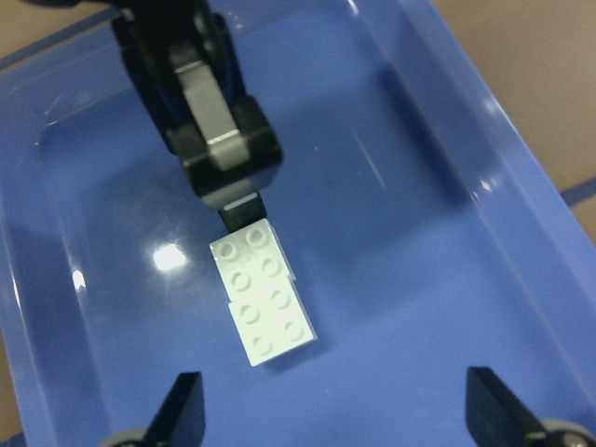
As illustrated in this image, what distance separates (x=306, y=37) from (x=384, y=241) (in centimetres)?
13.5

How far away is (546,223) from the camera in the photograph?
0.191m

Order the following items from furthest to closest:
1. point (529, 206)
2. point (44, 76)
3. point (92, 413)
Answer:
point (44, 76) > point (92, 413) > point (529, 206)

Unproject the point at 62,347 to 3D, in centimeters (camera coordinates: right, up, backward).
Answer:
(-12.1, -6.4, -22.1)

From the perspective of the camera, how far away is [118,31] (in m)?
0.149

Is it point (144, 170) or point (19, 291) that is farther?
point (144, 170)

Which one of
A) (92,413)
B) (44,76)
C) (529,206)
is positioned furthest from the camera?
(44,76)

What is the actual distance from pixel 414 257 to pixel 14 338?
0.203m

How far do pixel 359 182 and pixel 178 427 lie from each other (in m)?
0.157

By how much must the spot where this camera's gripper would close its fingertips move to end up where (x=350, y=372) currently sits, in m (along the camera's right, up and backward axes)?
(0.013, -0.015, -0.051)

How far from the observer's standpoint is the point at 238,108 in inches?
4.75

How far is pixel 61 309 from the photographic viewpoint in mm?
231

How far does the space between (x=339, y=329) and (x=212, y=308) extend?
67mm

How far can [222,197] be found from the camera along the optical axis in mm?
143

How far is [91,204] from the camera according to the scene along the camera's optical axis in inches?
10.00

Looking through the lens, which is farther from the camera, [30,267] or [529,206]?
[30,267]

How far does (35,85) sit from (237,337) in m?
0.189

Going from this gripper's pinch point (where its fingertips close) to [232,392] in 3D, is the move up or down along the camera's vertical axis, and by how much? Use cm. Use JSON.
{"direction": "down", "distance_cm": 2.7}

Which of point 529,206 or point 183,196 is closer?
point 529,206

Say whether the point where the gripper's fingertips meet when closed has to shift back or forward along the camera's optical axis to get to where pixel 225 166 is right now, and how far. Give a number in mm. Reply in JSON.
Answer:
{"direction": "back", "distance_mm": 38}

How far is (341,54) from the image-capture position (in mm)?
258

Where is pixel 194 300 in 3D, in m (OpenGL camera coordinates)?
(-0.056, -0.041, -0.231)

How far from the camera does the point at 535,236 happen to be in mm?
201

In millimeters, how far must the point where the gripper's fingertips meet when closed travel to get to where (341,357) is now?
55

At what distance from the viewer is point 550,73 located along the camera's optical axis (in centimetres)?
23.9

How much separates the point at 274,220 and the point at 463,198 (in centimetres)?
10.0

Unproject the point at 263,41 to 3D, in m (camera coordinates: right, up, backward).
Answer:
(-0.023, 0.113, -0.268)
